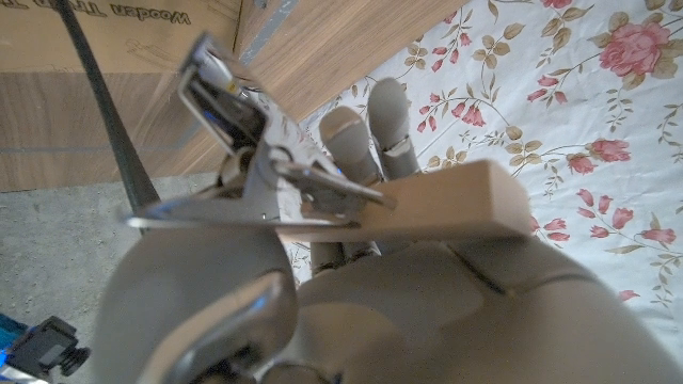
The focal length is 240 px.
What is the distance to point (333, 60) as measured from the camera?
42.8cm

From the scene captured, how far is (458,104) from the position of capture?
1.433 feet

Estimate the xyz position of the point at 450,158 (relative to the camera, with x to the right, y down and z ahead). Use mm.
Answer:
(222, -71, 460)

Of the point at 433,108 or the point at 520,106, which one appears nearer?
the point at 520,106

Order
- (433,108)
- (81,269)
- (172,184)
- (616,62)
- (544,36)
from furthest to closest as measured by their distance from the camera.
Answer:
(172,184) → (81,269) → (433,108) → (544,36) → (616,62)

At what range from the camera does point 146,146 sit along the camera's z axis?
0.506m

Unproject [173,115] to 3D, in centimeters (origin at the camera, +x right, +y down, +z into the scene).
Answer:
(-29.5, -13.7, 43.0)

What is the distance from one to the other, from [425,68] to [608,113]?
272 mm

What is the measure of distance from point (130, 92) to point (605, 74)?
658mm

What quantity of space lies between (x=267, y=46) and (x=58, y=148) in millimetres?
406

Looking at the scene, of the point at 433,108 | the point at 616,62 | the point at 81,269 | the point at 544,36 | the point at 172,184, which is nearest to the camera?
the point at 616,62

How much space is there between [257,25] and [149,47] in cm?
14.3

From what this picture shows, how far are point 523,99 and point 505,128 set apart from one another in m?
0.045

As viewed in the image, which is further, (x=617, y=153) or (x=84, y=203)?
(x=84, y=203)

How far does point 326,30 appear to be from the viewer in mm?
349

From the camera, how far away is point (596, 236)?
354 millimetres

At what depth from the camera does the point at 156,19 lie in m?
0.178

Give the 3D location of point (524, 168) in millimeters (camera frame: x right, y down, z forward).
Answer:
(311, -46, 393)

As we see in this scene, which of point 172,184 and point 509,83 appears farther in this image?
point 172,184

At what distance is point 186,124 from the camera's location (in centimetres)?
47.0

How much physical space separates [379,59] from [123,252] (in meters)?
0.760

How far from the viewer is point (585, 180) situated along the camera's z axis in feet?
1.152

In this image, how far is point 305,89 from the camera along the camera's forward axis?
0.492m
